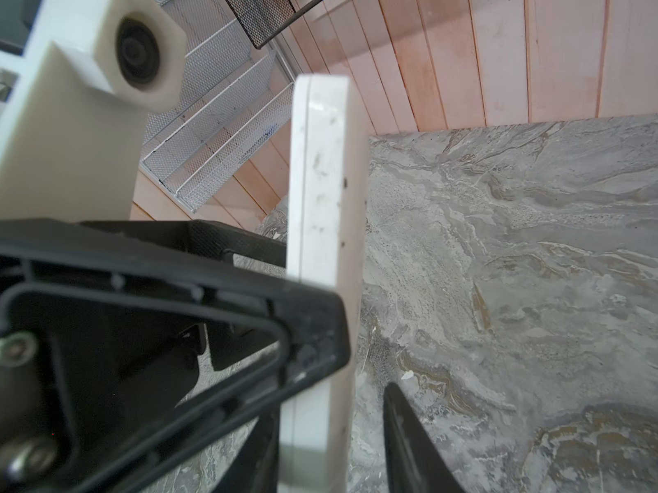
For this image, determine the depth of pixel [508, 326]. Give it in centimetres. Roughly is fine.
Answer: Around 25 centimetres
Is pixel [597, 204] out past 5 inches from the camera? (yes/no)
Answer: Yes
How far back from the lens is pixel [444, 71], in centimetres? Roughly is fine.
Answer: Around 45 centimetres
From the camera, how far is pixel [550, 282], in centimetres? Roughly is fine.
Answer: Around 25 centimetres
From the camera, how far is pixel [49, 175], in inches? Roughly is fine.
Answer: Around 3 inches
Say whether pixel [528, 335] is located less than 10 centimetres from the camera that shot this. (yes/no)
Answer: No
